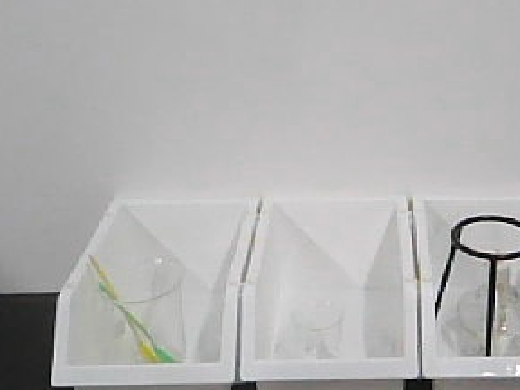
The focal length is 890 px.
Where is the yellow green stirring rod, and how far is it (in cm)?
(152, 349), 86.2 cm
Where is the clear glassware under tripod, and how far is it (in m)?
(461, 322), 0.920 m
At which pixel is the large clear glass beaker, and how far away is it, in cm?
(147, 291), 95.7 cm
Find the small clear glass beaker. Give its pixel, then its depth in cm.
(322, 320), 91.7 cm
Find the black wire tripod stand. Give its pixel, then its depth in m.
(495, 239), 0.957 m
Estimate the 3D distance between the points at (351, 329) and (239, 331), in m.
0.169
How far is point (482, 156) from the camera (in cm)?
93.5
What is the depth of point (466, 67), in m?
0.895
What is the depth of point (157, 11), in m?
0.864
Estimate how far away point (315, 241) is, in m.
0.959
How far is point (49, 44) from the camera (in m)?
0.880
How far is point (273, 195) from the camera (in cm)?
94.5
